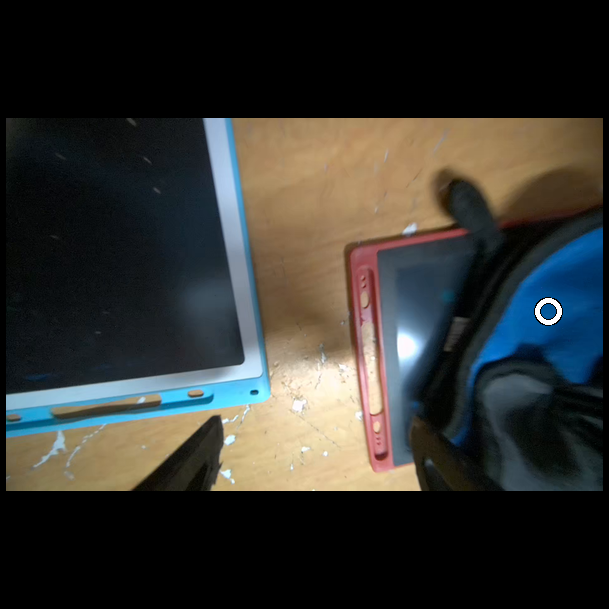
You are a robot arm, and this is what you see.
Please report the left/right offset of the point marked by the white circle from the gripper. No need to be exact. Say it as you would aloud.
right: one hundred forty-one millimetres

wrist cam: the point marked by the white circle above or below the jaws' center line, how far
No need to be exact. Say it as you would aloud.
up: thirty millimetres

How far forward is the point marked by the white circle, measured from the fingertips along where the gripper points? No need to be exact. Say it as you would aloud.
forty-six millimetres

